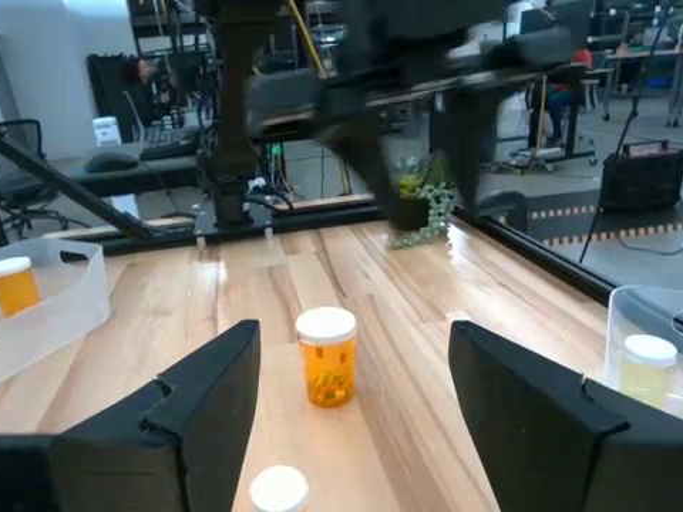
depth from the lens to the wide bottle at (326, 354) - 34 centimeters.
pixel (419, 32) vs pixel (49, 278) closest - Pixel (419, 32).
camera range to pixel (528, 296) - 51 centimeters.
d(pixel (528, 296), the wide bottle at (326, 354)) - 27 centimeters.
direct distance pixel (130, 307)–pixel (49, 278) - 12 centimeters.
